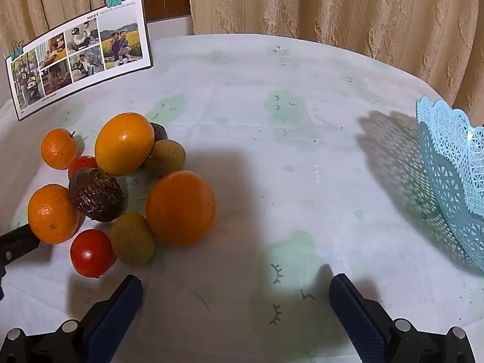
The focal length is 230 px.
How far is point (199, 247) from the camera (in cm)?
12.7
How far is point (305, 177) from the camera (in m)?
0.155
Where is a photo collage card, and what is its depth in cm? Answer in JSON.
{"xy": [103, 44], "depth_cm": 26.3}
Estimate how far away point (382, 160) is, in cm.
16.7
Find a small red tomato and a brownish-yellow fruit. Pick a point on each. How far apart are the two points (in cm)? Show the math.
Small red tomato: at (92, 257), depth ≈ 10.3 cm
Brownish-yellow fruit: at (167, 157), depth ≈ 14.7 cm
Gap in the image plane ≈ 6.7 cm
Depth gap = 14.7 - 10.3 = 4.4 cm
Distance = √(gap in the image plane² + depth gap²) = √(6.7² + 4.4²) = 8.0 cm
